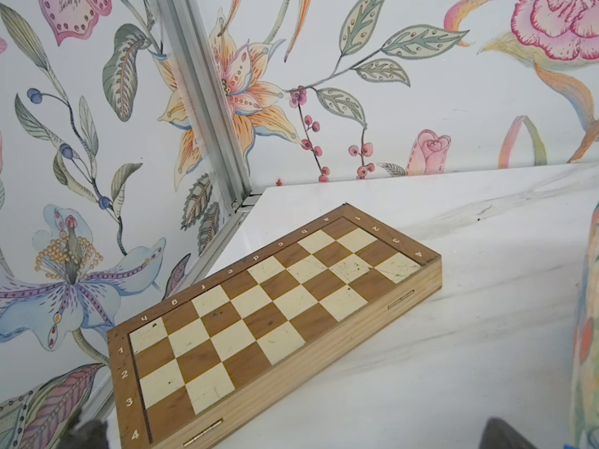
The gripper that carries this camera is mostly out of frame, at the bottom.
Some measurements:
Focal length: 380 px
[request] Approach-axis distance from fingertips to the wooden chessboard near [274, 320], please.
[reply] It's 5.8in.
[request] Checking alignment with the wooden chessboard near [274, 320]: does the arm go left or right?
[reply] Confirmed: left.
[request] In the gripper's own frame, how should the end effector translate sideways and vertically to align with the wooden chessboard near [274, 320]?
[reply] Shift 0.6in left and 3.3in down.
